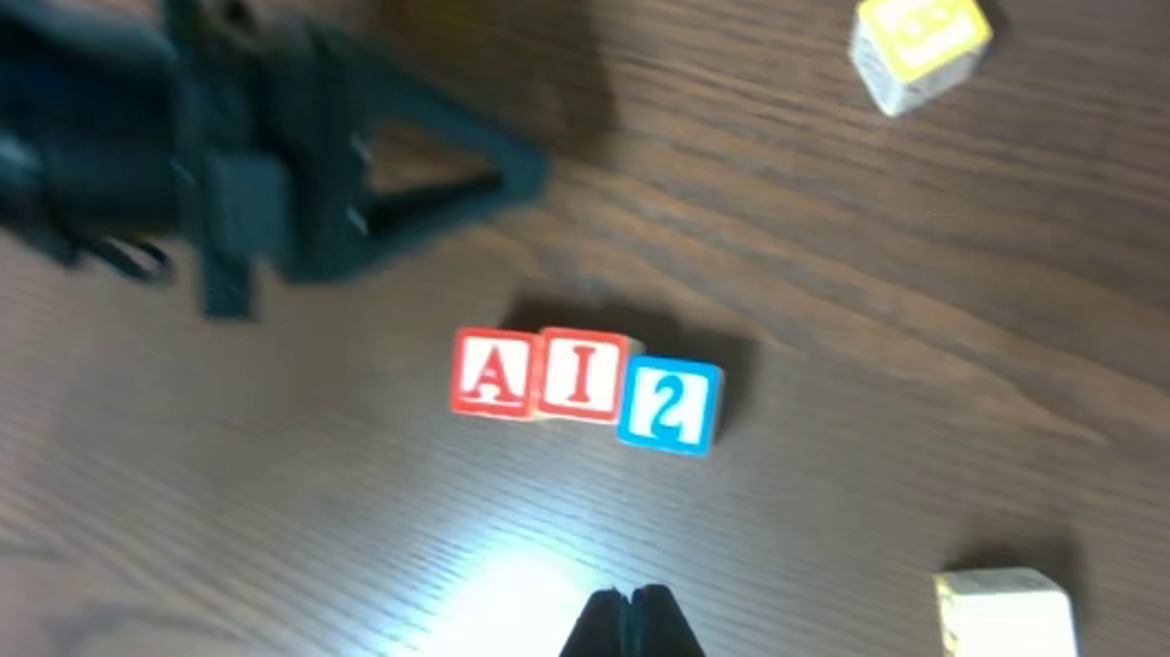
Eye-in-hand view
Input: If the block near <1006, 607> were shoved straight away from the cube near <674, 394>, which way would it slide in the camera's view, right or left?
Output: Right
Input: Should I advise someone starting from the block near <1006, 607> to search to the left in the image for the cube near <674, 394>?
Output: Yes
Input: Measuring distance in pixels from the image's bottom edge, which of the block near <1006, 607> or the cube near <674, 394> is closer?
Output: The block
